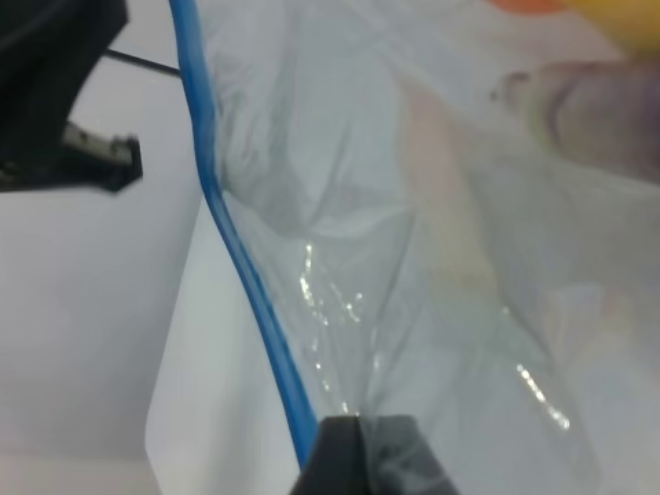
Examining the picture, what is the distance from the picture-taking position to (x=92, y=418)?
2.652ft

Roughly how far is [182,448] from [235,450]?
0.10 metres

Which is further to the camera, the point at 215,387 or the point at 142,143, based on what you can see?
the point at 142,143

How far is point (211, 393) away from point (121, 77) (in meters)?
0.28

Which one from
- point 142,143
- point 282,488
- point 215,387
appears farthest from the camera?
point 142,143

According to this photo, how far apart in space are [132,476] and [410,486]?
1.16 meters

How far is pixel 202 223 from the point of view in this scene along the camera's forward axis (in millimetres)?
673

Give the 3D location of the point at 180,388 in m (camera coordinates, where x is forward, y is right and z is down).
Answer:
(0.647, -0.115, 0.109)

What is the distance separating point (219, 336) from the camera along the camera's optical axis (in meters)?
0.59

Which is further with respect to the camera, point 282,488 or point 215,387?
point 215,387

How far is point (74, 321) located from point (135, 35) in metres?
0.26

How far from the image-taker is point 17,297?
2.386 feet

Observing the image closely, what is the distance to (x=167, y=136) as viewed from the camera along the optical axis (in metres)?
0.72

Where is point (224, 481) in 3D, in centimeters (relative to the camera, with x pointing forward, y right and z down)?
(53.2, -6.7, 14.9)

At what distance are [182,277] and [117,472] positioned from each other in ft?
1.74

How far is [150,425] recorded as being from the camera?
69.9 centimetres

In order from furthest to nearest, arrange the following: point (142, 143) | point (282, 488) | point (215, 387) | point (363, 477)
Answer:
point (142, 143) > point (215, 387) > point (282, 488) > point (363, 477)

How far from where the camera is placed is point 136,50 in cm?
68.9

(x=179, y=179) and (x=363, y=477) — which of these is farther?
(x=179, y=179)

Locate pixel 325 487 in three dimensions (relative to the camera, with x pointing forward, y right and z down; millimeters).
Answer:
(94, -1, 27)

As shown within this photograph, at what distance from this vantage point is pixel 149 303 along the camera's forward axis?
2.514 ft

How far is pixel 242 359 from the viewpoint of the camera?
1.785ft
